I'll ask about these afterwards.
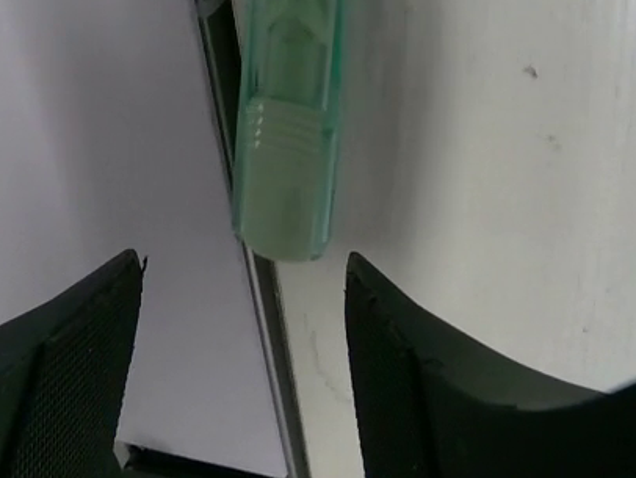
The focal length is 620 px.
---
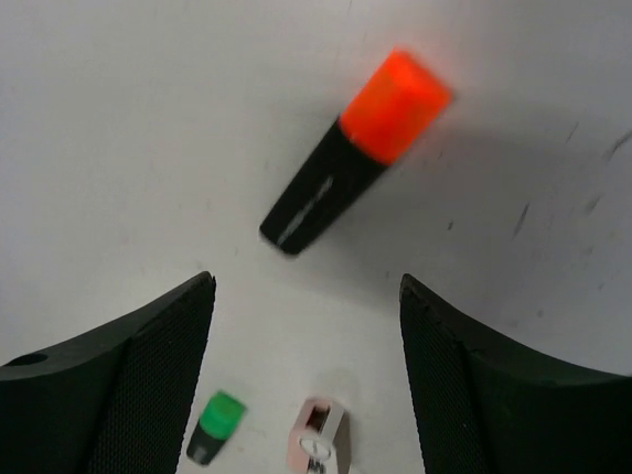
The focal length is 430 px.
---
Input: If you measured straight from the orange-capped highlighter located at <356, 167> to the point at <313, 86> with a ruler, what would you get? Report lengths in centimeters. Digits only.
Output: 3.7
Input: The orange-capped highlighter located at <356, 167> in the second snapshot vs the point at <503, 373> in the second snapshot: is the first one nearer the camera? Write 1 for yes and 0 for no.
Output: 0
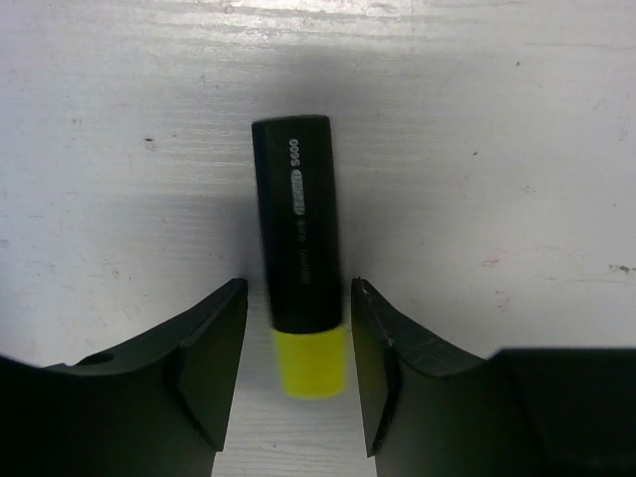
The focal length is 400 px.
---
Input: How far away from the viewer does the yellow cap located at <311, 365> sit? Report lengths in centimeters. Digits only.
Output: 14.1
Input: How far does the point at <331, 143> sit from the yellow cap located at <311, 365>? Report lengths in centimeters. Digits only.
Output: 7.8
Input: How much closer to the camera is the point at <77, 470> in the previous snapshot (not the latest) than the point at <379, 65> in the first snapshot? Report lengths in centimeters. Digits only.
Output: 7.1
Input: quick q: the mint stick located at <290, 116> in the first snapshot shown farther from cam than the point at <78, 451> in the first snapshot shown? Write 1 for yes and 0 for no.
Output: 1
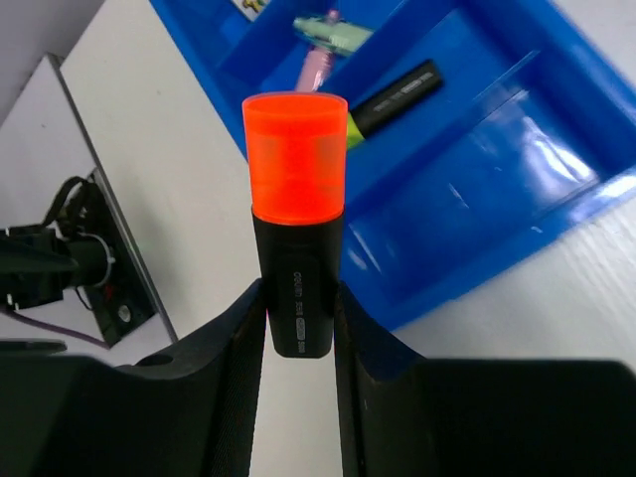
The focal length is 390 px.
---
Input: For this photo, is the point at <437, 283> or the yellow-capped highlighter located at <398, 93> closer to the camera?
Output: point at <437, 283>
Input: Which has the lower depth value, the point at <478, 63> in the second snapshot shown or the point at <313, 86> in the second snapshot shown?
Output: point at <478, 63> in the second snapshot shown
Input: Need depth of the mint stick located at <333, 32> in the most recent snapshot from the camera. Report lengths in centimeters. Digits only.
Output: 31.2
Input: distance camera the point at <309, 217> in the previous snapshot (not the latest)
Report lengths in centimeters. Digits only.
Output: 12.4
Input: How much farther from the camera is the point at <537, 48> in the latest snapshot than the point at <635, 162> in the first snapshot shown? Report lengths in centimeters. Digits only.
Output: 8.2
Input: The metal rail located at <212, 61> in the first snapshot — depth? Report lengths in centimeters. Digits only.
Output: 15.3
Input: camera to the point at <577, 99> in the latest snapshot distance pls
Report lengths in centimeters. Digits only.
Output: 22.4
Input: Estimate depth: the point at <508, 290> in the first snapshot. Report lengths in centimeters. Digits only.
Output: 17.6
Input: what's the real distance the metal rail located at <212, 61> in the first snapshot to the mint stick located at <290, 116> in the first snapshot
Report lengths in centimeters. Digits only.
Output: 3.0
